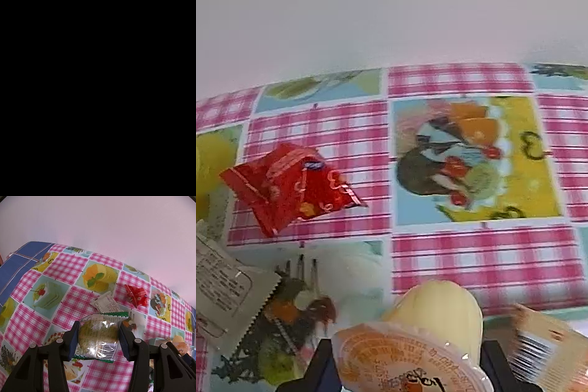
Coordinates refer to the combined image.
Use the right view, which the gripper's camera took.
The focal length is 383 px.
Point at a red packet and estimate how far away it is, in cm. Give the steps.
Location: (290, 187)
Edge pixels: (250, 209), (335, 168)
Apparent size = sqrt((335 - 250)**2 + (209 - 168)**2) = 94 px
Physical size ~ 6.0 cm
Distance = focal length * physical size / apparent size = 383 * 6.0 / 94 = 24.4 cm
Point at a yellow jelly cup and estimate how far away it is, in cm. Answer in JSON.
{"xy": [429, 358], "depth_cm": 9.1}
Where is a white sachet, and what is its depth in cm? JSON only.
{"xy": [214, 289], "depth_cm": 22.7}
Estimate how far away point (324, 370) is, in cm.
9.6
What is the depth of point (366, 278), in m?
0.241
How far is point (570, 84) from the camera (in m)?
0.297
